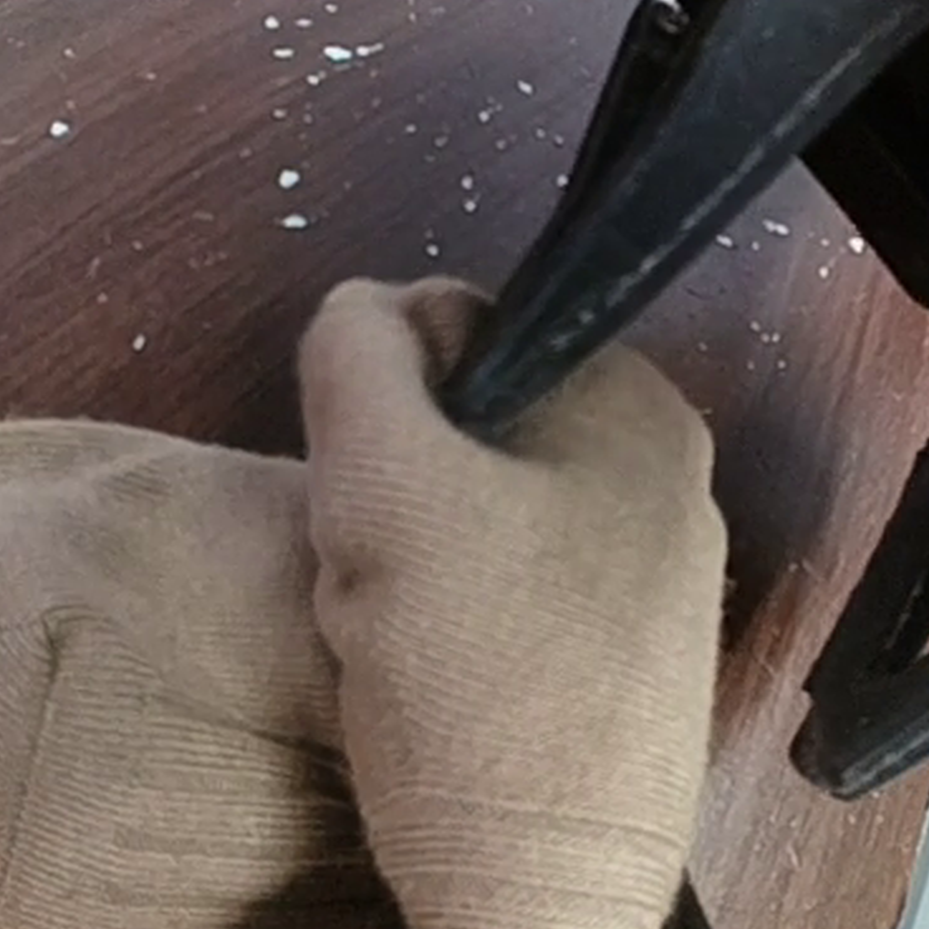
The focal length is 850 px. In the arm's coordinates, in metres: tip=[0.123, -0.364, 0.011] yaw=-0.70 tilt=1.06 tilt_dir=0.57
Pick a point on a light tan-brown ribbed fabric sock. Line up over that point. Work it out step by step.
Light tan-brown ribbed fabric sock: pixel (521, 597)
Going straight down, the gripper lands at: (542, 866)
Error right in the picture ≈ -0.019 m
Error up in the picture ≈ 0.022 m
Picture right, in the arm's axes = (cos(yaw), sin(yaw)) = (cos(-0.70), sin(-0.70)) = (0.765, -0.644)
Picture up, in the arm's axes = (-sin(yaw), cos(yaw)) = (0.644, 0.765)
Move = error right × picture right + error up × picture up = -0.019 × (0.765, -0.644) + 0.022 × (0.644, 0.765) = (0.000, 0.029) m
Target = tip + move = (0.123, -0.364) + (0.000, 0.029) = (0.123, -0.335) m
Length of the move = √(0.000² + 0.029²) = 0.029 m
Lined up already (within 0.02 m)? 0.029 ≥ 0.02, so no
